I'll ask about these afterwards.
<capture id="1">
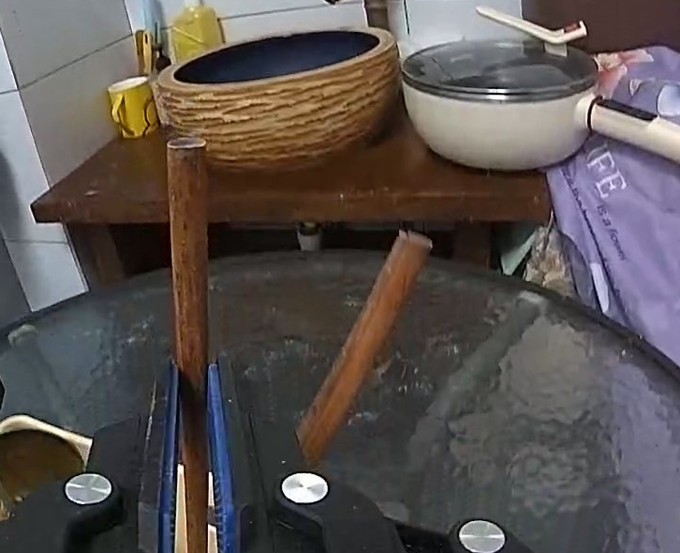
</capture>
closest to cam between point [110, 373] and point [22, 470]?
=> point [22, 470]
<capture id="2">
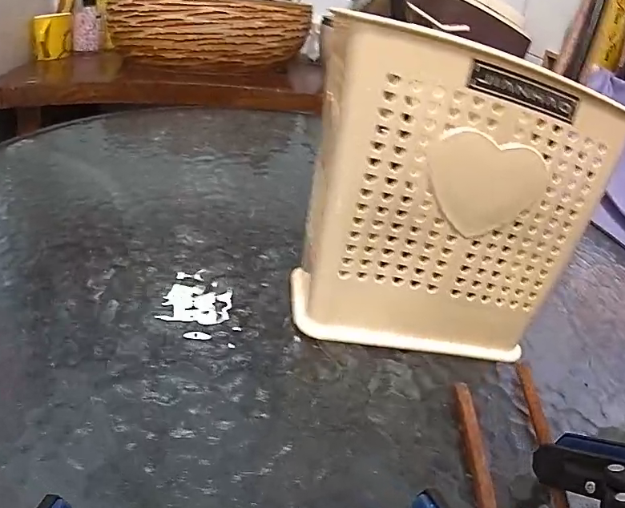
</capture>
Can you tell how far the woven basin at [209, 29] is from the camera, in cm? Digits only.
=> 72.6
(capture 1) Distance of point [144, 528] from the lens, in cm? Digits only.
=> 7.1
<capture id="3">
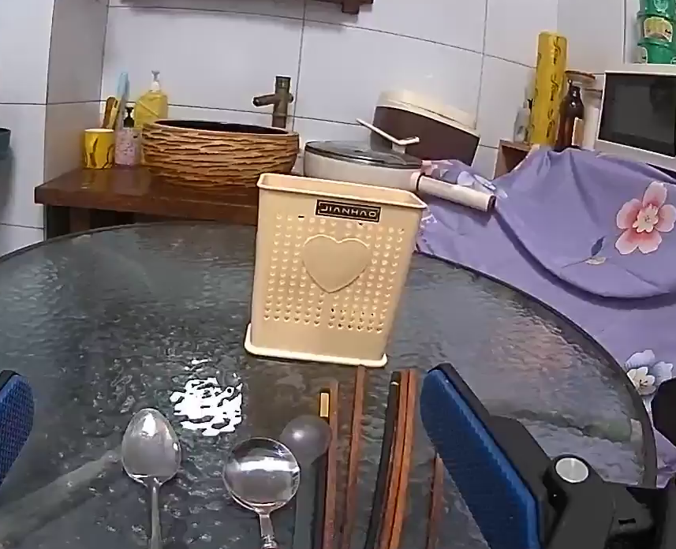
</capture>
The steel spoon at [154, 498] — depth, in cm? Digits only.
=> 24.7
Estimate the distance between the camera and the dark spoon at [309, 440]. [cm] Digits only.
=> 31.6
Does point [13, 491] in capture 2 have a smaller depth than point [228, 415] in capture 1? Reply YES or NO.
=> NO
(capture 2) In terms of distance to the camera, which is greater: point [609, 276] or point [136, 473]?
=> point [609, 276]
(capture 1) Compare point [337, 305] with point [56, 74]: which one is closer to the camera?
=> point [337, 305]
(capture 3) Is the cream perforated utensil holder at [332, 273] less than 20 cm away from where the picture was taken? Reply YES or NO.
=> NO
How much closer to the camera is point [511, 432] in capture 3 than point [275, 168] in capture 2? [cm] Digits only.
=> 36.1
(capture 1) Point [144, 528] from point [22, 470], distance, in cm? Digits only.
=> 18.6
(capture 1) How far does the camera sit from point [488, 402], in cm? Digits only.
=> 42.8
